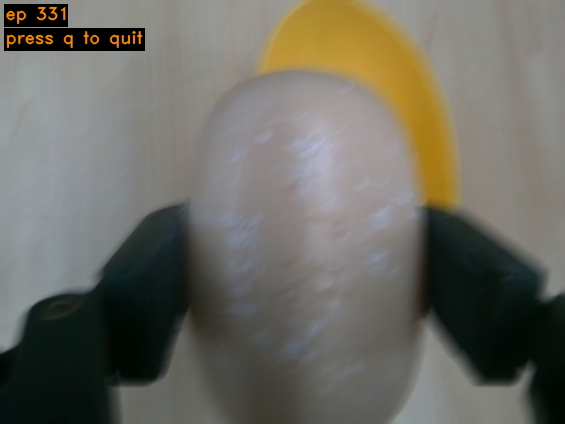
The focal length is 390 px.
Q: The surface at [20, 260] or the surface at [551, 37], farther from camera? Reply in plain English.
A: Of the pair the surface at [20, 260] and the surface at [551, 37], the one farther out is the surface at [551, 37].
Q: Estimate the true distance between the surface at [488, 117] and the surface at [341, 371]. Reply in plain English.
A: The straight-line distance between the surface at [488, 117] and the surface at [341, 371] is 19 cm.
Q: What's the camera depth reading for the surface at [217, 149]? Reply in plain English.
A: From the lens, the surface at [217, 149] is about 8 cm away.
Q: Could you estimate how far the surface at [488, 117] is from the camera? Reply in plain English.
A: The z-distance from the camera to the surface at [488, 117] is 22 cm.
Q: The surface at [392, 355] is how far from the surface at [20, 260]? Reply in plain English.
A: In the real scene, the surface at [20, 260] and the surface at [392, 355] are separated by 19 cm, point to point.
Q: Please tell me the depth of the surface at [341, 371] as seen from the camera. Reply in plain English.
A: By my estimate, the surface at [341, 371] is 8 cm from the camera.
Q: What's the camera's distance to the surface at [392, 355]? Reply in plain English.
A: Looking through the camera, the surface at [392, 355] is about 8 cm away.
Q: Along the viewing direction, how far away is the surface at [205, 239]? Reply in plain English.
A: By my estimate, the surface at [205, 239] is 8 cm from the camera.
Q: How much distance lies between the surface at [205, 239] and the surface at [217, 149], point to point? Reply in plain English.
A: The real-world distance between the surface at [205, 239] and the surface at [217, 149] is approximately 2 cm.
